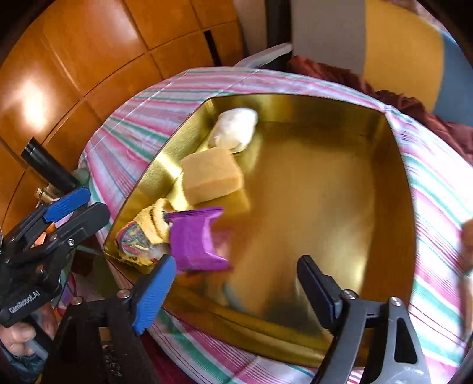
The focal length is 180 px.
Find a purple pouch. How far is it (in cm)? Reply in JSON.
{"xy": [192, 250], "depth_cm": 14.3}
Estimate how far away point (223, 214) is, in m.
0.197
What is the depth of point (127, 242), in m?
0.139
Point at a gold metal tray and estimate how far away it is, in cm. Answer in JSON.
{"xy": [325, 192], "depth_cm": 18.0}
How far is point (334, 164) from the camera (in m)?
0.195
